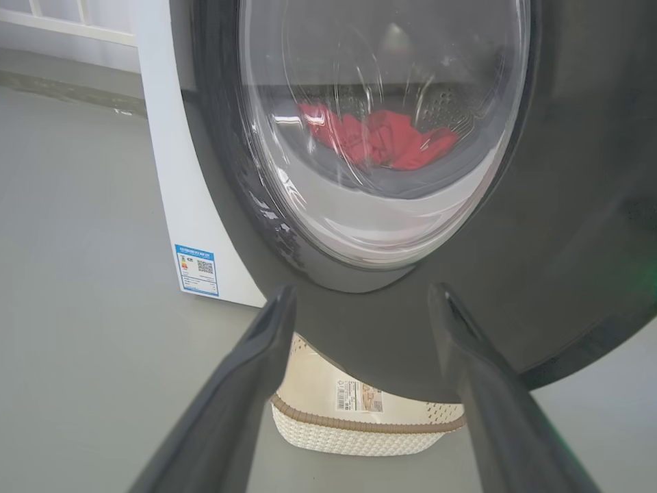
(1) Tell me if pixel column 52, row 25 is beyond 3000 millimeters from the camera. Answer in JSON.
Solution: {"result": false}
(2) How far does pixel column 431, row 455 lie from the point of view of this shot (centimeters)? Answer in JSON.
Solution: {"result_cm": 50.8}
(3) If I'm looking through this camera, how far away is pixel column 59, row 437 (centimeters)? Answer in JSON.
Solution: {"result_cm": 46.7}
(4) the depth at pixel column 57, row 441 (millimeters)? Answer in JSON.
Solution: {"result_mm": 464}
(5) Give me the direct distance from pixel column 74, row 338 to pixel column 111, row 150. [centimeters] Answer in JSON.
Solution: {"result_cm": 66.1}
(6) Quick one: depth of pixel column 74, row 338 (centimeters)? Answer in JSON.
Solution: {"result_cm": 58.6}
